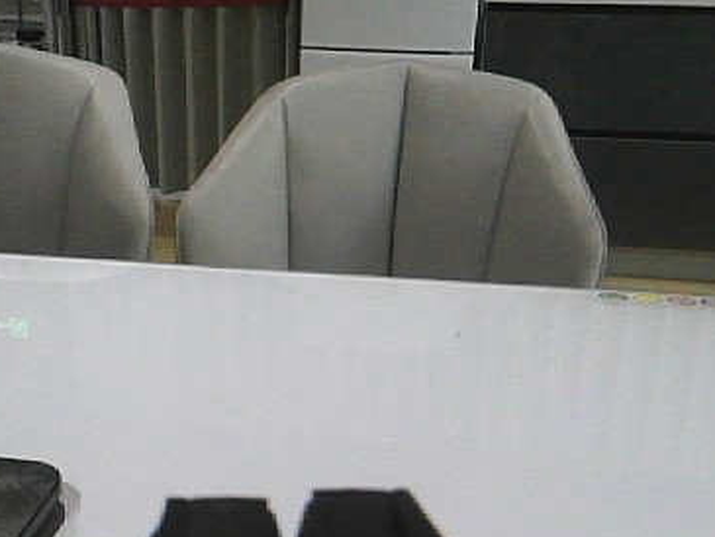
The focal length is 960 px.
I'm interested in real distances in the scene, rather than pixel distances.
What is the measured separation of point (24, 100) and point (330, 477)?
830 mm

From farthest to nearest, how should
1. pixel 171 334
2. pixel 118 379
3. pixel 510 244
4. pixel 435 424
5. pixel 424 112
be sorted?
pixel 424 112
pixel 510 244
pixel 171 334
pixel 118 379
pixel 435 424

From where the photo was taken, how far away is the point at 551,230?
105.5 cm

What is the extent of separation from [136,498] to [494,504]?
192 millimetres

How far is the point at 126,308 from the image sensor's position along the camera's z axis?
0.79 m

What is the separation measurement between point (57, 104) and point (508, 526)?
2.864 feet

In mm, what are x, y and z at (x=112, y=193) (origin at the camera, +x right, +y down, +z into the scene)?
(-284, -88, 1102)

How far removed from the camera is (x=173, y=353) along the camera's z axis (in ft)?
2.30

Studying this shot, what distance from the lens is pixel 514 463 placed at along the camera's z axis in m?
0.57

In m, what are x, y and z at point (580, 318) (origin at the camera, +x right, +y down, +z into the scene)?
(0.180, 0.041, 0.807)

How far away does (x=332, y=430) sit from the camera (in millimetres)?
594

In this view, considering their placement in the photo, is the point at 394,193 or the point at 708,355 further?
the point at 394,193

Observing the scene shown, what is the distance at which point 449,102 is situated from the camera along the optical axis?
1165mm

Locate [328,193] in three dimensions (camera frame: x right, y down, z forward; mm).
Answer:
(-36, -91, 1173)

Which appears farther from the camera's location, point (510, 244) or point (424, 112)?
point (424, 112)

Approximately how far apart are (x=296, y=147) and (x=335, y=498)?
1068 mm

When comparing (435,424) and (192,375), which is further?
(192,375)

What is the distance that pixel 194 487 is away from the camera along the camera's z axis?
0.52 meters

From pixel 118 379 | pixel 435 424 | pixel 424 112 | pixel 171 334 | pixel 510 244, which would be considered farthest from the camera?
pixel 424 112

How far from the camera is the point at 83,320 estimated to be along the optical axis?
29.83 inches

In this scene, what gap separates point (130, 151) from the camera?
1.13 m

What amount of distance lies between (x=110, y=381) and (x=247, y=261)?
49.6 centimetres

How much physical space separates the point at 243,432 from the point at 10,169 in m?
0.74
